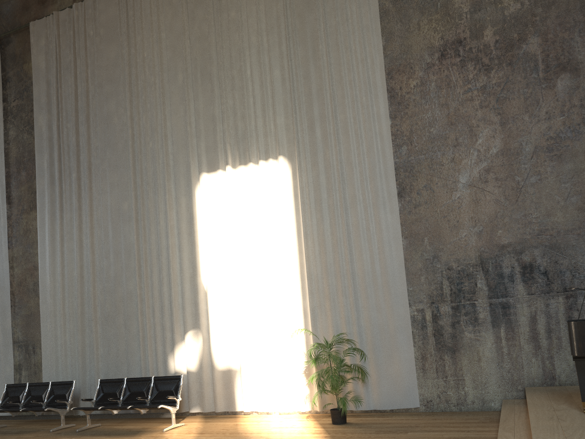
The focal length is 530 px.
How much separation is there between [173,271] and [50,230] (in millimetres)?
3280

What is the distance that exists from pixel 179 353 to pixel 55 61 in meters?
6.92

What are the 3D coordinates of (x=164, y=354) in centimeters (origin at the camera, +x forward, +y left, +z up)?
(962, 239, -251)

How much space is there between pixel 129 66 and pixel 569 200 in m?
8.43

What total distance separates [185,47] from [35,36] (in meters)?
4.08

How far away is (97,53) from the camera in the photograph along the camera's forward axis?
11.4 meters

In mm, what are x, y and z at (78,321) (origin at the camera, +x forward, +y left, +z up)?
(10481, 4346, -2053)

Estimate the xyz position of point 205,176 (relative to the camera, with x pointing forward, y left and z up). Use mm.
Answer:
(9878, 1610, 780)

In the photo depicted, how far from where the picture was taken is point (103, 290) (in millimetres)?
10454

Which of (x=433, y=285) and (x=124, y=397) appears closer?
(x=433, y=285)

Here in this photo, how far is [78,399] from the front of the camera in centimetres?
1030

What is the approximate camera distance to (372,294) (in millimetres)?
8317

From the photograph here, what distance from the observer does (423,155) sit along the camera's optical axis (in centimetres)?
855

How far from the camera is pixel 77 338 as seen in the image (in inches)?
411

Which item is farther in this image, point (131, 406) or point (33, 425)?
point (33, 425)

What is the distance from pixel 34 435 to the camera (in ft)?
28.2

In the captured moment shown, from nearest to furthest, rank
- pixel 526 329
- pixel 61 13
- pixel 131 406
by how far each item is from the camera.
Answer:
pixel 526 329 < pixel 131 406 < pixel 61 13

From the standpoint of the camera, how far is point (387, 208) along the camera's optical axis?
847 centimetres

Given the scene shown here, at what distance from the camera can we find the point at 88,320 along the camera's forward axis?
10.5m

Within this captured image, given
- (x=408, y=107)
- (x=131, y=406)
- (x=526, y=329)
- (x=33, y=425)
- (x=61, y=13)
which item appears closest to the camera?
(x=526, y=329)

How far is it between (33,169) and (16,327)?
3.52m

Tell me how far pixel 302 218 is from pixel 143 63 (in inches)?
187

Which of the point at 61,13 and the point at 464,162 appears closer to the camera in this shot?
the point at 464,162
